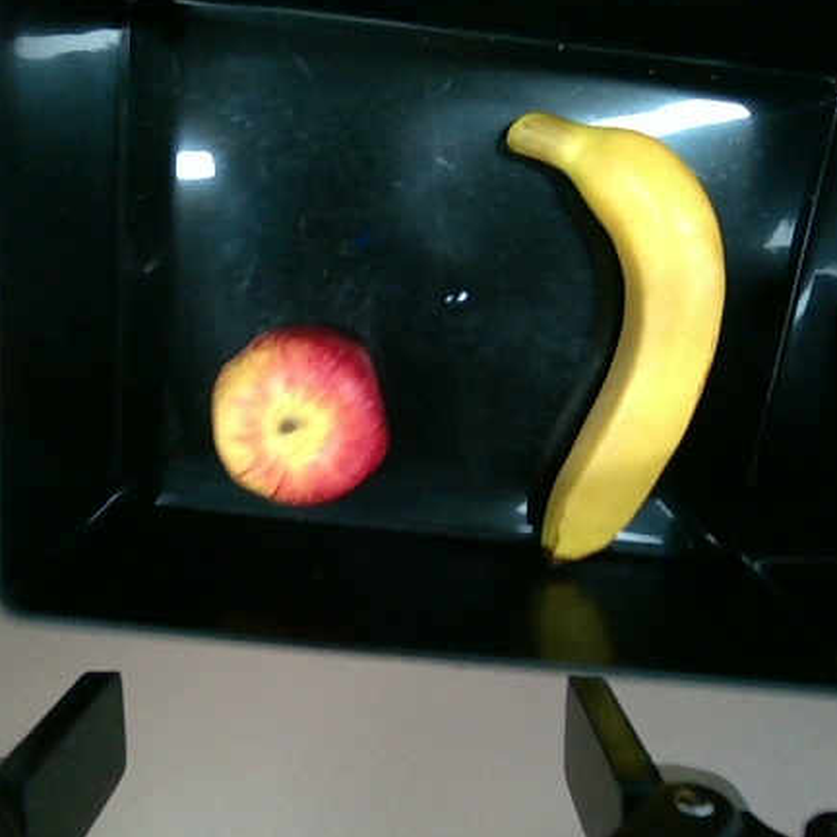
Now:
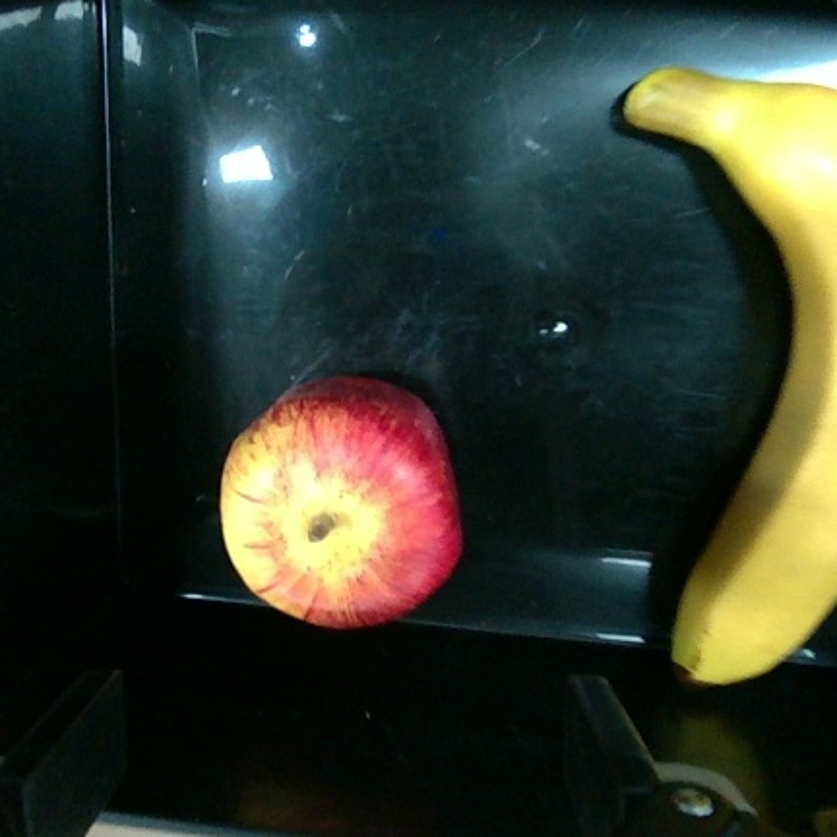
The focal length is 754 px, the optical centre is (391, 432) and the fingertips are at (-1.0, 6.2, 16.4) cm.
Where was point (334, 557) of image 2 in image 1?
[297, 448]
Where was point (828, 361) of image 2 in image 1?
[641, 319]
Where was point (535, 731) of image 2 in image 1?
[440, 587]
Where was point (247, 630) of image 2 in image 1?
[221, 525]
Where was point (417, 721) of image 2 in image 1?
[354, 581]
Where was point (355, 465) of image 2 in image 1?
[313, 380]
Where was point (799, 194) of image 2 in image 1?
[621, 203]
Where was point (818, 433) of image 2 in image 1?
[635, 368]
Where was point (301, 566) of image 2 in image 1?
[273, 454]
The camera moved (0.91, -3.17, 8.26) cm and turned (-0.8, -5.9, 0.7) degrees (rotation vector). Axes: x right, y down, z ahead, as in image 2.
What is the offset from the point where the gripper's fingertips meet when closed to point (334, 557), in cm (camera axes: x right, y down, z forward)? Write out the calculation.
In image 1: (297, 448)
Lens distortion: small
Corrected for the turn = (297, 448) rotated by (0.8, 5.9, -0.7) degrees = (375, 438)
Disparity in y = 438 − 557 = -119 px
Pixels from centre = 438 − 432 = 6 px
Depth = (focal length × move down − pixels from centre × move ahead) / disparity = (754 × (-3.17) − 6 × 8.26) / (-119) = (-2390.18 − 49.56) / (-119) = -2439.74 / (-119) = 20.5 cm
Right of the camera = (x − centre x) × depth / focal length = (334 − 391) × 20.5 / 754 = -1.5 cm
Down from the camera = (y − centre y) × depth / focal length = (557 − 432) × 20.5 / 754 = 3.4 cm
From the fingertips = (right, down, depth) − fingertips = (-1.5, 3.4, 20.5) − (-1.0, 6.2, 16.4) = (-0.5, -2.8, 4.1) cm
Between the fingers? no
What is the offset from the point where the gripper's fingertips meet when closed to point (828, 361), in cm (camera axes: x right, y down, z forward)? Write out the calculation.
In image 1: (641, 319)
Lens distortion: small
Corrected for the turn = (641, 319) rotated by (0.8, 5.9, -0.7) degrees = (730, 300)
Disparity in x = 730 − 828 = -98 px
Pixels from centre = 730 − 391 = 339 px
Depth = (focal length × move right − pixels from centre × move ahead) / disparity = (754 × 0.91 − 339 × 8.26) / (-98) = (686.14 − 2800.14) / (-98) = -2114 / (-98) = 21.6 cm
Right of the camera ≈ 12.7 cm
Down from the camera ≈ -2.1 cm
From the fingertips = (right, down, depth) − fingertips = (12.7, -2.1, 21.6) − (-1.0, 6.2, 16.4) = (13.7, -8.3, 5.2) cm
Between the fingers? no
